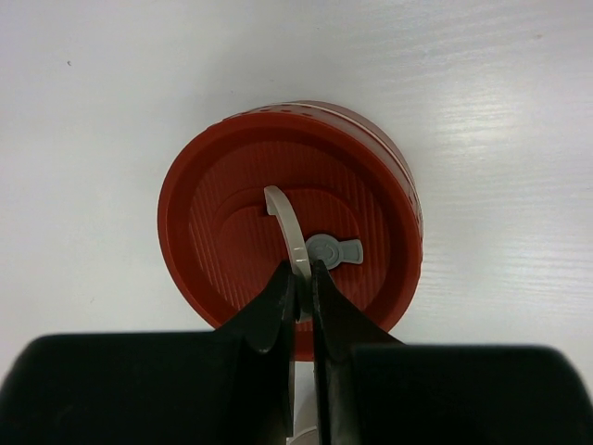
Estimate depth: the spot at (39, 203). Measure in centimetres. 24.5
Estimate depth: the spot at (435, 68). Measure in centimetres. 15.5
Estimate depth: the red round lunch box near (233, 233). Measure in centimetres. 14.6
